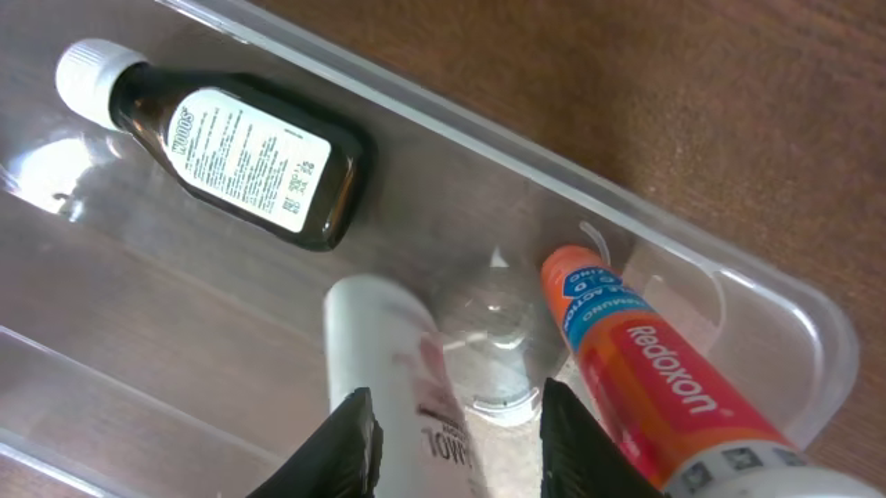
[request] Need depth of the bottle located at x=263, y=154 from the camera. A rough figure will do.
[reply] 6 in
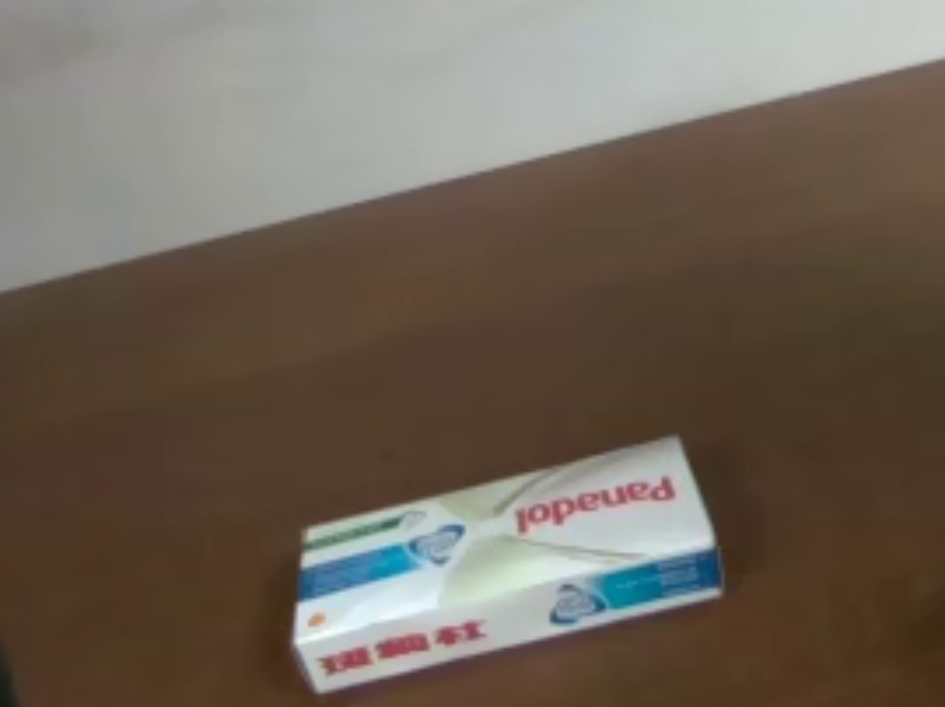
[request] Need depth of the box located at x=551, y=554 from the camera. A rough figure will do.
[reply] 13 in
